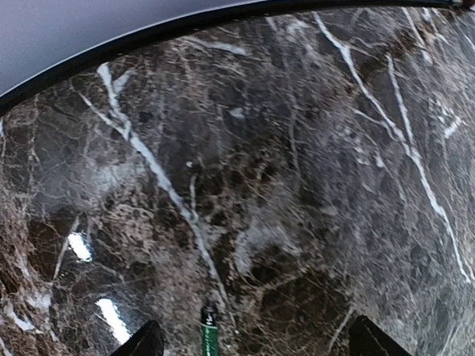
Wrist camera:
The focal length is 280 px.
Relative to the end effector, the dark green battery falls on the left.
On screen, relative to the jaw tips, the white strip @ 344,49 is higher.
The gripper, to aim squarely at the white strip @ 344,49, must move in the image up.
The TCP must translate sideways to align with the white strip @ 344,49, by 0.068 meters to the right.
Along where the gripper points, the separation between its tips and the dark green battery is 0.039 meters.
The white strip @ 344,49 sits 0.186 meters from the camera.
